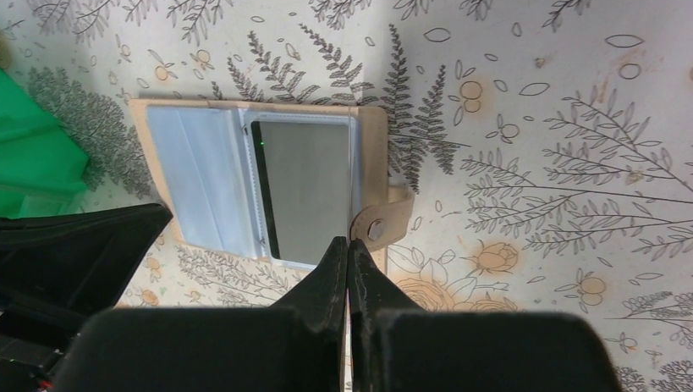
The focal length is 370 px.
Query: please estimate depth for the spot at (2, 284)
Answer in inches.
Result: 7.0 inches or so.
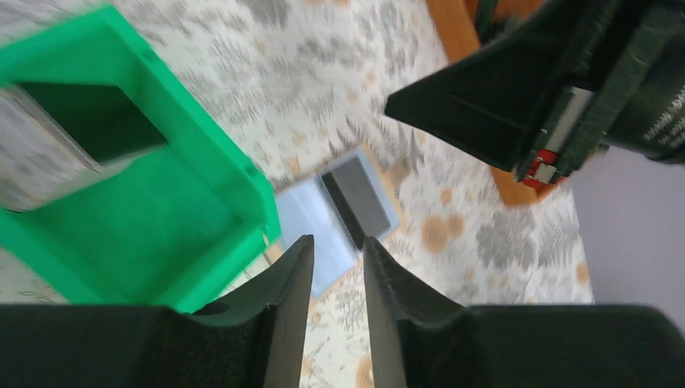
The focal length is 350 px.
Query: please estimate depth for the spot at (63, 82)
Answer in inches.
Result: 8.1 inches or so.
